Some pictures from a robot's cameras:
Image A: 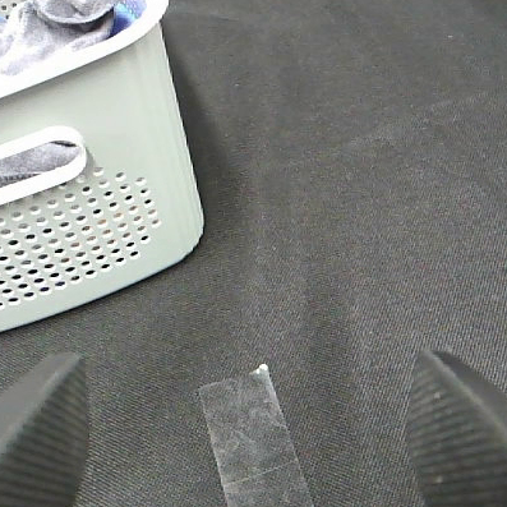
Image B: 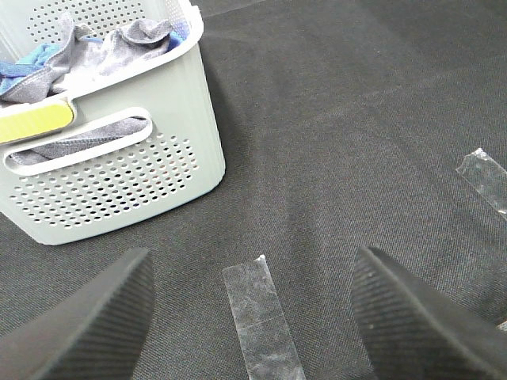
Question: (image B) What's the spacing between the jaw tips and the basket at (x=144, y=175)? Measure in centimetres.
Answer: approx. 28.8 cm

